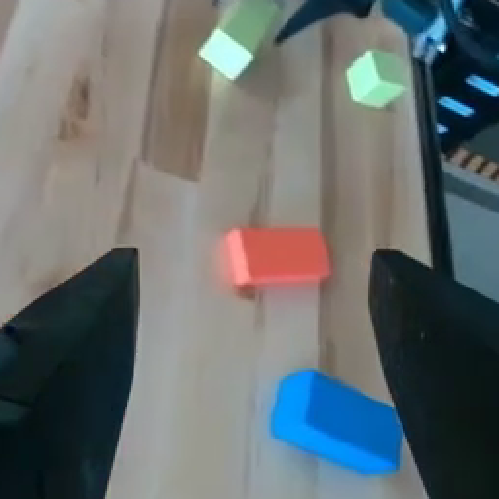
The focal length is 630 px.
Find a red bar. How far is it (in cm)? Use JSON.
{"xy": [277, 256], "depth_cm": 37.0}
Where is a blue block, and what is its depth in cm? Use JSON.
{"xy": [334, 418], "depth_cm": 31.8}
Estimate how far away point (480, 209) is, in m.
1.95
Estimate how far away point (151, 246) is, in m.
0.35
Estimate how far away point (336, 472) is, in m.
0.34
